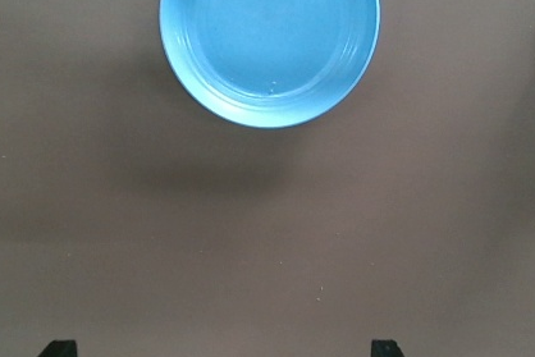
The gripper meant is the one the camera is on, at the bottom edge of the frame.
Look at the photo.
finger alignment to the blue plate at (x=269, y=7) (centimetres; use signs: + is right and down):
2, -18
